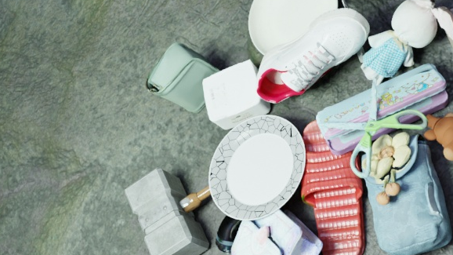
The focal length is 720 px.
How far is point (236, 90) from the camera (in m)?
1.286
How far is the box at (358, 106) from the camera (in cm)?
116.2
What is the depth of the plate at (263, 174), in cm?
122.6
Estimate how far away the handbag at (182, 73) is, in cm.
134.0
